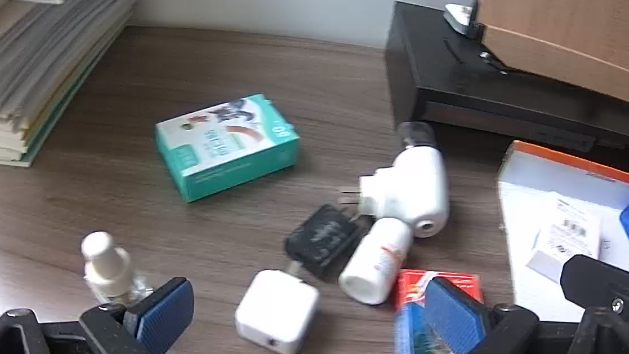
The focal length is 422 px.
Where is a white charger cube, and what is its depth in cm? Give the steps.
Position in the image: (276, 311)
Opposite edges: (244, 295), (309, 326)
Size in pixels = sqrt((309 - 244)^2 + (326 - 295)^2) = 72 px
Physical size: about 4.3 cm
Distance = focal length * physical size / size in pixels = 422 * 4.3 / 72 = 25.2 cm
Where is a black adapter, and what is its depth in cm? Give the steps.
Position in the image: (320, 239)
Opposite edges: (299, 264), (348, 216)
Size in pixels = sqrt((348 - 299)^2 + (264 - 216)^2) = 69 px
Physical size: about 4.9 cm
Distance = focal length * physical size / size in pixels = 422 * 4.9 / 69 = 30.0 cm
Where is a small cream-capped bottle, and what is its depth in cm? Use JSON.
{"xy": [105, 268], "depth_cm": 20.5}
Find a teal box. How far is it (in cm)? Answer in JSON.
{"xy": [228, 145], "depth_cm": 32.6}
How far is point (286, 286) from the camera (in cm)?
25.3
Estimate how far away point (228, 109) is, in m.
0.357
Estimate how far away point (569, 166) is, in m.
0.349
